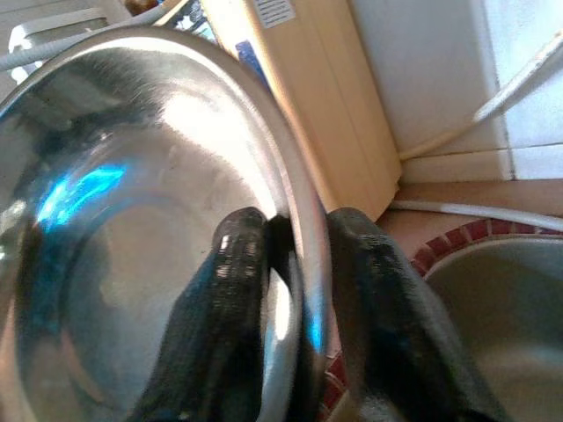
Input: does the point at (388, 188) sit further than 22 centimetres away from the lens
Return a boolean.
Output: True
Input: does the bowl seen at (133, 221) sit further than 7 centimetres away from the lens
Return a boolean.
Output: True
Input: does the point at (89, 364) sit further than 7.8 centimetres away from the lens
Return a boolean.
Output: True
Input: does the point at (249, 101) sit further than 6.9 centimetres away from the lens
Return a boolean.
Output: True
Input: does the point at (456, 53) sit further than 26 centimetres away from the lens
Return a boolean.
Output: True
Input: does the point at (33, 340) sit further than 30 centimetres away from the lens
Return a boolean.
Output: False
